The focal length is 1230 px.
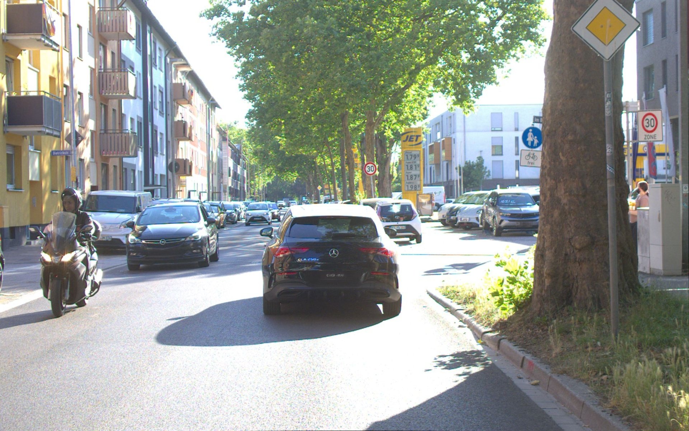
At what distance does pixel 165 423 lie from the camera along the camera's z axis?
838 cm

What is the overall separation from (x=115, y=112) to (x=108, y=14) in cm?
472

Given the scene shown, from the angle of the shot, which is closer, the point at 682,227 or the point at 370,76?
the point at 682,227

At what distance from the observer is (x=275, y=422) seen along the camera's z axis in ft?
27.5

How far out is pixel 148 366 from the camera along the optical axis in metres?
11.2

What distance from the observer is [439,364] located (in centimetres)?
1141

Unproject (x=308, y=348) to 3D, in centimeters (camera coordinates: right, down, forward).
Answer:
(-34, 139, 1248)

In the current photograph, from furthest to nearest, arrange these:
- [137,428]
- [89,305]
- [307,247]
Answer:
1. [89,305]
2. [307,247]
3. [137,428]

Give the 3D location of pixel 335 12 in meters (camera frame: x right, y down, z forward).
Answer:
(-0.28, -8.06, 50.19)

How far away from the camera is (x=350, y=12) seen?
1980 inches

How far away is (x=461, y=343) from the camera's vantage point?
42.9 ft

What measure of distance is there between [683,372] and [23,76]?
3429 cm

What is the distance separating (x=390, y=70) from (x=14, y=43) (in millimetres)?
15551

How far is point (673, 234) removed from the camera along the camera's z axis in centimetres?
2008

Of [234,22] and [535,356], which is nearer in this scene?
[535,356]

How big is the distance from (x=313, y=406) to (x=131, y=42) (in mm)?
55496

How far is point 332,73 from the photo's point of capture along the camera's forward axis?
49326 mm

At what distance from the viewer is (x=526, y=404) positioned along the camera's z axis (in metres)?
9.31

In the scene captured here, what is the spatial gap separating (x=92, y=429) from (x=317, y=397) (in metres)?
1.96

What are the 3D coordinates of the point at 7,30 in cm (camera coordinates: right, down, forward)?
(-1011, -541, 3714)

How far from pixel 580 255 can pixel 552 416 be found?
345cm

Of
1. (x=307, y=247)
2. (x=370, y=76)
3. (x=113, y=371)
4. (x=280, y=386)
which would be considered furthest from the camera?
(x=370, y=76)

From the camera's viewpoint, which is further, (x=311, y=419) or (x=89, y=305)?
(x=89, y=305)
